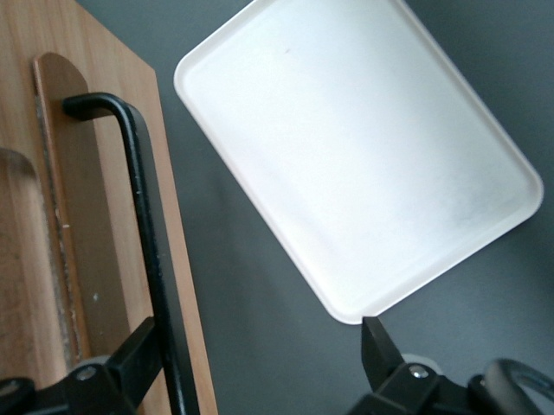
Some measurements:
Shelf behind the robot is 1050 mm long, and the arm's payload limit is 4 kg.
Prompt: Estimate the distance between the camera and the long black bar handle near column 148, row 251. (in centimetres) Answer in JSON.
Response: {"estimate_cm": 14}

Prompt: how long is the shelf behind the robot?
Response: The shelf behind the robot is 1050 mm long.

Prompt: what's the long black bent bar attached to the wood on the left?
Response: It looks like a bar handle.

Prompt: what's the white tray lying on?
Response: A plain grey surface

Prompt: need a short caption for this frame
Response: A wrist camera view of a white tray on a grey surface, beside a wooden piece with a black bar.

